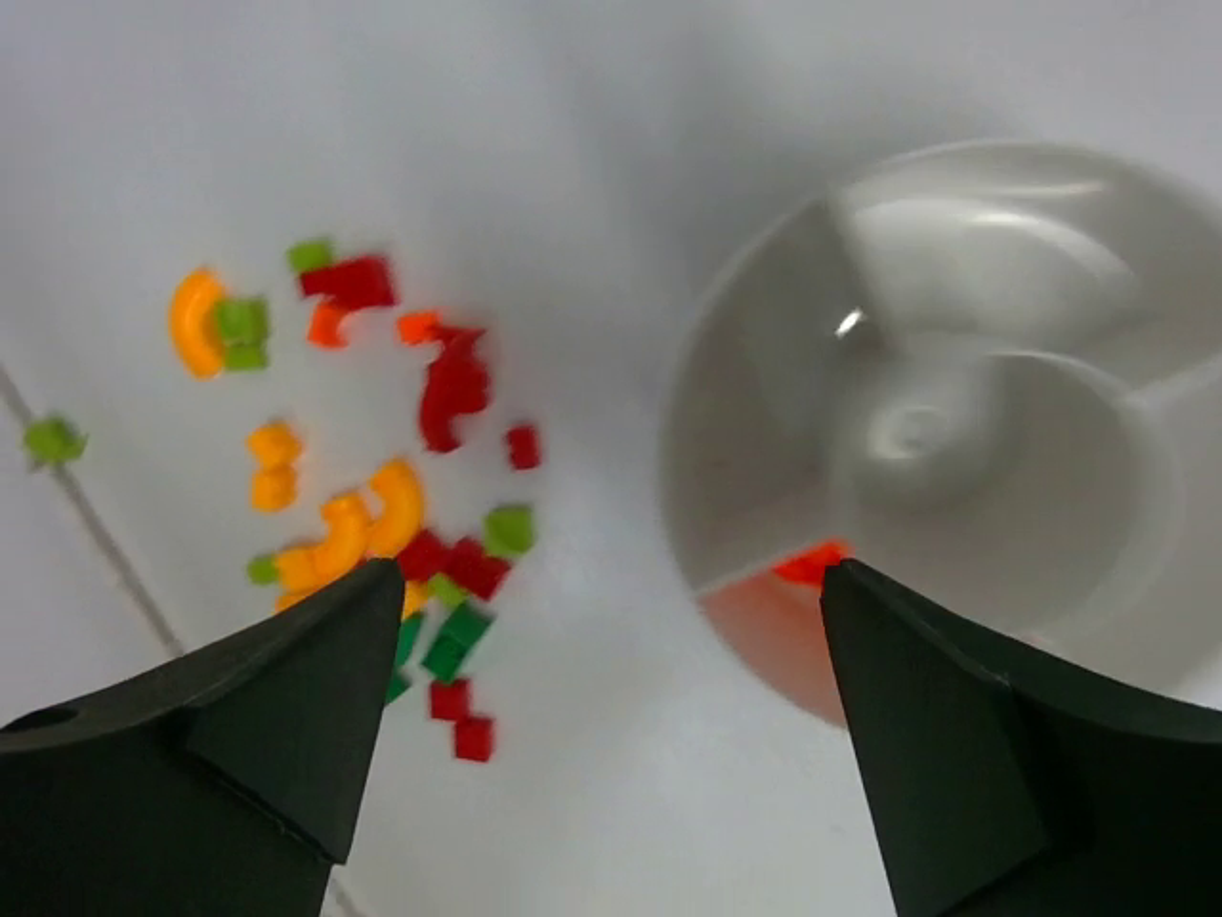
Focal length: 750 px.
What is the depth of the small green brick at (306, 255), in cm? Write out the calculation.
Real span: about 1.8 cm
Edge pixels: (289, 260), (334, 248)
Span in the image = sqrt((334 - 289)^2 + (260 - 248)^2) = 47 px
Depth = focal length * real span / span in the image = 750 * 1.8 / 47 = 28.7 cm
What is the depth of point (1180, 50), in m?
0.224
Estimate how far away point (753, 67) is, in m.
0.249
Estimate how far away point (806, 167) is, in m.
0.253
